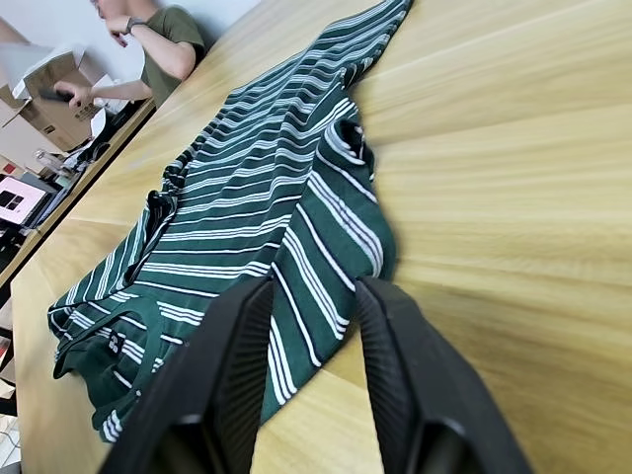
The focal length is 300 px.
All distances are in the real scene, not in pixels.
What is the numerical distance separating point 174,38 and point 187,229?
103.9cm

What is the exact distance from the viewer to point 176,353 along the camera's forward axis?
0.211 feet

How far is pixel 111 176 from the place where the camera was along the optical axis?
2.440 feet

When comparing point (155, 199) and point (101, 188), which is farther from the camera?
point (101, 188)

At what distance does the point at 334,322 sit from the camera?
0.437 ft

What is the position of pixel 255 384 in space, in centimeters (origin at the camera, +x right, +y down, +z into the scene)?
(-1.5, 3.2, 7.3)

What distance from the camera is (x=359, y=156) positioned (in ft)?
0.58

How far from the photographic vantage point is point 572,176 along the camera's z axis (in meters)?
0.11

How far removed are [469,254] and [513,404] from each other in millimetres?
53

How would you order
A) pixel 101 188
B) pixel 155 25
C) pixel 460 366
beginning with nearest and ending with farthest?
pixel 460 366
pixel 101 188
pixel 155 25

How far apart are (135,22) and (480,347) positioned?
52.58 inches

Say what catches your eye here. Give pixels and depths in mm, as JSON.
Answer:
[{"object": "shirt", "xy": [258, 197], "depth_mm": 240}]

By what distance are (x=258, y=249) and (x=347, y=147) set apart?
84 mm

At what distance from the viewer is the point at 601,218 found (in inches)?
3.74

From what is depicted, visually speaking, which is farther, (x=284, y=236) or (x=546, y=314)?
(x=284, y=236)

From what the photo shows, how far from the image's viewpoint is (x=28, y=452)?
0.26m

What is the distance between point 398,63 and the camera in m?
0.22

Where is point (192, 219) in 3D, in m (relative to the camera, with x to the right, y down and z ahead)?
(-0.125, -0.036, 0.304)
